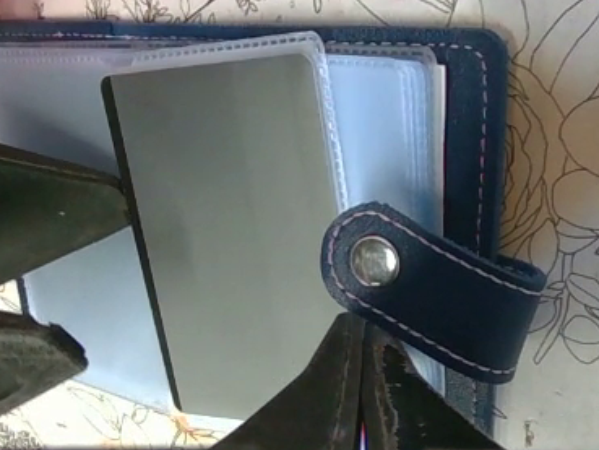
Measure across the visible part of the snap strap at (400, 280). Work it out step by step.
True size ≈ 4.0 cm
Edge pixels: (322, 248), (528, 332)
Size in pixels = √((528 - 322)² + (332 - 248)²) = 222 px
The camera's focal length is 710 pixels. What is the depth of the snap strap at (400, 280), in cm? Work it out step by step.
Distance from the camera = focal length · true size / size in pixels = 710 · 4.0 / 222 = 12.8 cm
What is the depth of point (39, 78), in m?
0.183
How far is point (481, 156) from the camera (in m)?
0.128
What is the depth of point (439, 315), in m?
0.126
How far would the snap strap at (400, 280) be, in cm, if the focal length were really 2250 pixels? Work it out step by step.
Distance from the camera = focal length · true size / size in pixels = 2250 · 4.0 / 222 = 40.5 cm
